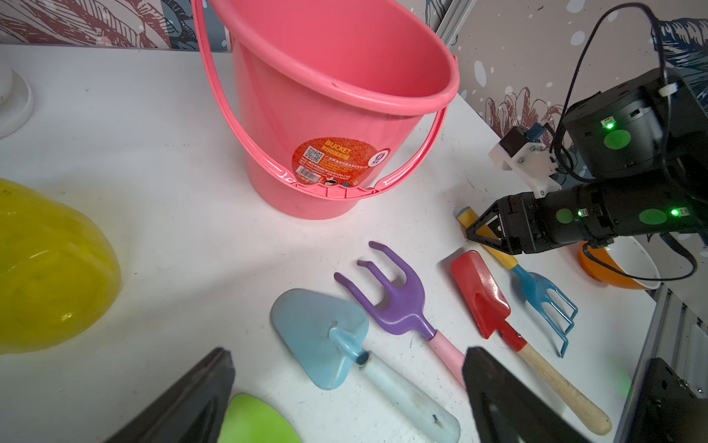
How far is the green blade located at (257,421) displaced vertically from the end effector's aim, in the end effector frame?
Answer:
12.2 centimetres down
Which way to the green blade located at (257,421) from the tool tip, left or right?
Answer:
Left
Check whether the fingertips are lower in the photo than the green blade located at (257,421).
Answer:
No
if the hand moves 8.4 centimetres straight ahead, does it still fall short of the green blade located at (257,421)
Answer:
No
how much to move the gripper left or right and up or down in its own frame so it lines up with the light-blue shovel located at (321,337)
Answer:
2.5 centimetres to the left, 10.0 centimetres down
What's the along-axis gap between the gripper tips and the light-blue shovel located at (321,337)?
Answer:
8.8 centimetres
